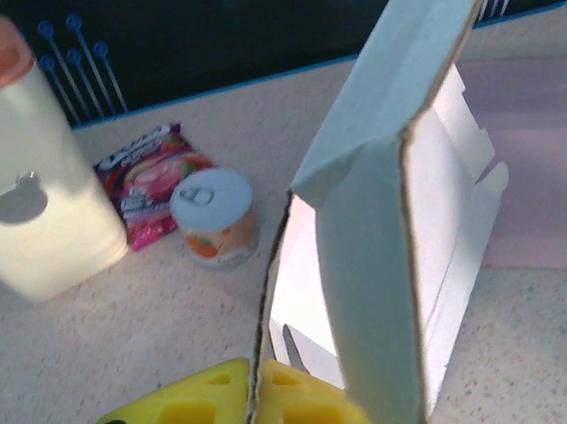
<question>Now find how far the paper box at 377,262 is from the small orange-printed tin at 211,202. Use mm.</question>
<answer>around 296 mm</answer>
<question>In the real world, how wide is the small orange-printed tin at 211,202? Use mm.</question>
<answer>around 68 mm</answer>
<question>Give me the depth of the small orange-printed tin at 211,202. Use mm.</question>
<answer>around 349 mm</answer>
